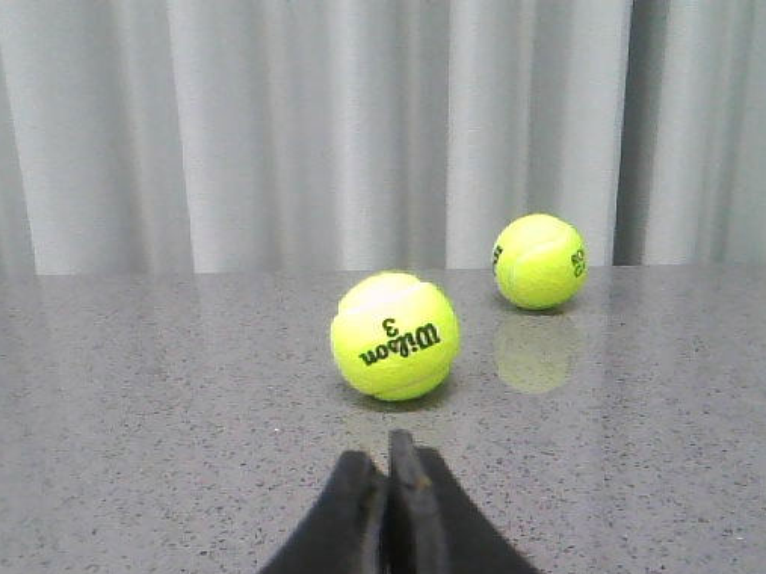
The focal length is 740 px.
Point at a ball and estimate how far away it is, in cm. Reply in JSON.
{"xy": [395, 339], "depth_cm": 35.8}
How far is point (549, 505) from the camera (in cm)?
29.6
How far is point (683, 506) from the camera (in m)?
0.29
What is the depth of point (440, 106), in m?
0.62
